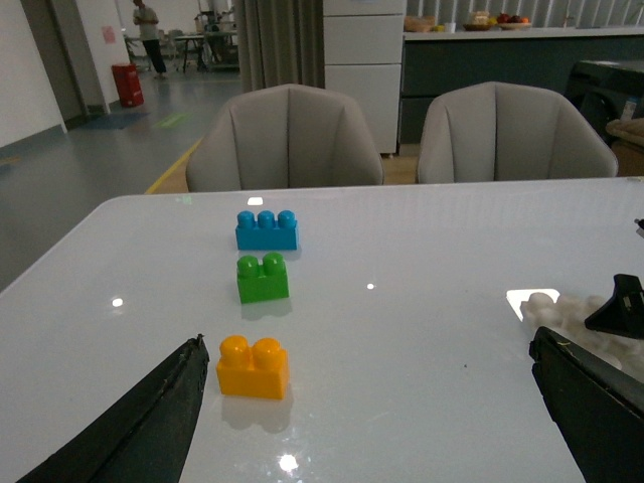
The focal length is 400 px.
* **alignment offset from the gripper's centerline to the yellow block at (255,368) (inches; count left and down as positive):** [2.8, 8.7]
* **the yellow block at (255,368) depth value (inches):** 15.0
